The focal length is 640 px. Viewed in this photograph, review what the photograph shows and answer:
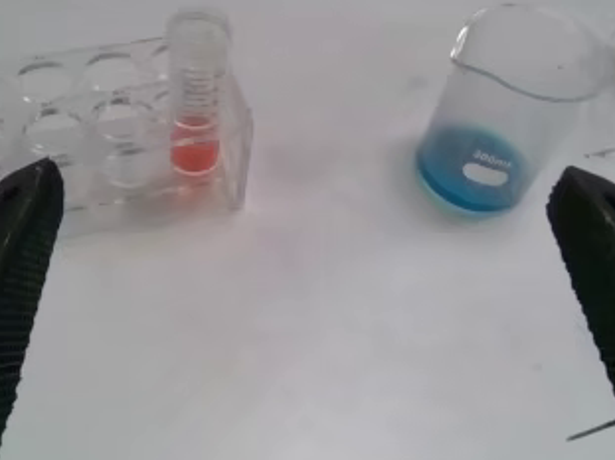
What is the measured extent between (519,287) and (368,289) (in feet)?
0.294

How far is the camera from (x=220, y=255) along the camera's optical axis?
1.181 feet

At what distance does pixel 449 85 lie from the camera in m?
0.364

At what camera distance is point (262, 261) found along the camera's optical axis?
0.362 meters

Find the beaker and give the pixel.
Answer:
(507, 105)

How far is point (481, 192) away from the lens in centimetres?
39.4

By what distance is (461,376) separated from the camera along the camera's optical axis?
1.132 ft

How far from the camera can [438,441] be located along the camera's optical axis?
12.70 inches

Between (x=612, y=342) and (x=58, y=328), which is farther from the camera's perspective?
(x=58, y=328)

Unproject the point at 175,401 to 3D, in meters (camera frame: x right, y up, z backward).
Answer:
(-0.065, -0.084, -0.310)

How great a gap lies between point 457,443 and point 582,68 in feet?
0.673

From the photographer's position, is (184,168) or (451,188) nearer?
(184,168)

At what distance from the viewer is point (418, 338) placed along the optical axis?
13.88 inches

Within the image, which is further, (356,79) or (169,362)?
(356,79)

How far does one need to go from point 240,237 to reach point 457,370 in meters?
0.137

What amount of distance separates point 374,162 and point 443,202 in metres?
0.050

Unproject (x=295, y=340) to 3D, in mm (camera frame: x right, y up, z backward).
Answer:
(-7, -58, -339)

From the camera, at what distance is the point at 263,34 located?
46.9 cm
